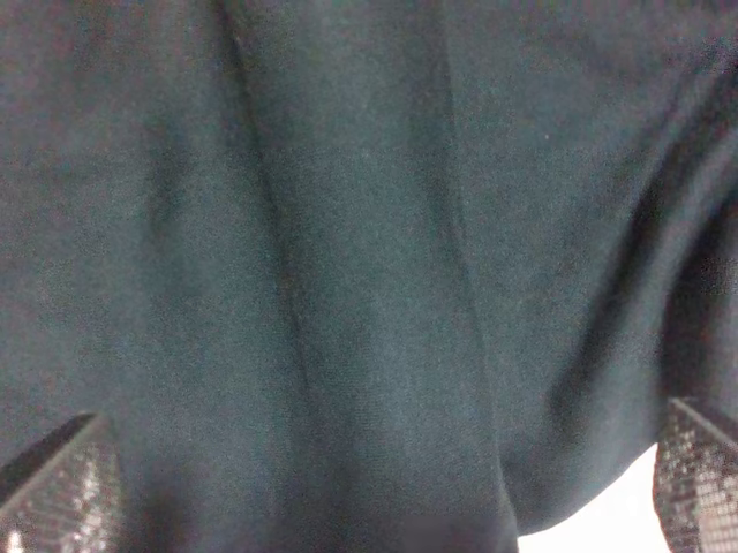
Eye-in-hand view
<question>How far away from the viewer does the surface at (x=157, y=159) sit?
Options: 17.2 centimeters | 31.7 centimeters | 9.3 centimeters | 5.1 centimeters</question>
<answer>17.2 centimeters</answer>
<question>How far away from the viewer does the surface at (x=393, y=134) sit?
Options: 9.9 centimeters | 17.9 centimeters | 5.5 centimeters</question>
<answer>17.9 centimeters</answer>
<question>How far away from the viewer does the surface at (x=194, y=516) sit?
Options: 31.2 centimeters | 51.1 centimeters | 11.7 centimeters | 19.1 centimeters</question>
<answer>19.1 centimeters</answer>
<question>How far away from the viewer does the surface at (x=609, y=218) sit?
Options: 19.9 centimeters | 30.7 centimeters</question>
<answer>19.9 centimeters</answer>
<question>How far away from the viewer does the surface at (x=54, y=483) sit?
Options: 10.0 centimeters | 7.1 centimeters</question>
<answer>10.0 centimeters</answer>
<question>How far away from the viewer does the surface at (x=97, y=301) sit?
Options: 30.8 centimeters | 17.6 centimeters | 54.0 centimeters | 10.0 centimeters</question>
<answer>17.6 centimeters</answer>
